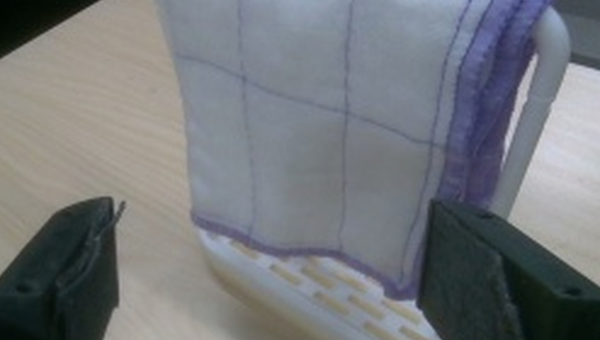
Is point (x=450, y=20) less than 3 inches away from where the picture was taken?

no

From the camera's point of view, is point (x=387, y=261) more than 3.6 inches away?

yes

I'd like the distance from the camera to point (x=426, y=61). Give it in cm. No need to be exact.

16 centimetres

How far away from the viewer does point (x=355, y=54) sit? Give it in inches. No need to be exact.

7 inches

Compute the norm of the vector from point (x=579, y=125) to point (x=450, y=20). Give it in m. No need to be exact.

0.29 metres

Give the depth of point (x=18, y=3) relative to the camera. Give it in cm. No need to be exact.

112 centimetres

